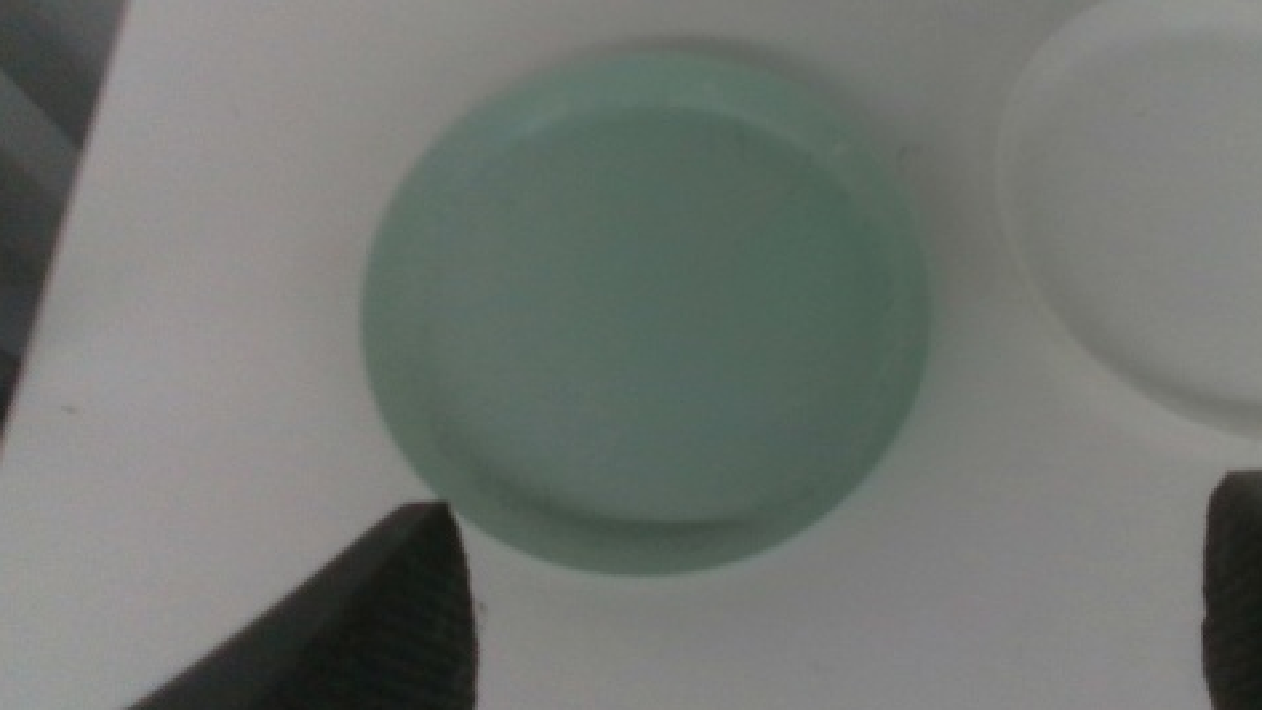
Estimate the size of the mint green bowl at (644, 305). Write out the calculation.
Actual size ≈ 19.2 cm
Opposite edges: (361, 312), (927, 312)
Size in the image = 927 - 361 = 566 px
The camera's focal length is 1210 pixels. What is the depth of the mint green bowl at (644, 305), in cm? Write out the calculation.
Distance from the camera = focal length × actual size / size in the image = 1210 × 19.2 / 566 = 41.0 cm
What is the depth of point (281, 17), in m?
0.465
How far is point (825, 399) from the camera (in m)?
0.415
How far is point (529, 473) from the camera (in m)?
0.395
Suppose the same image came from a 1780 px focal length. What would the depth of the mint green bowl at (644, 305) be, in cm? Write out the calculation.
Distance from the camera = focal length × actual size / size in the image = 1780 × 19.2 / 566 = 60.4 cm
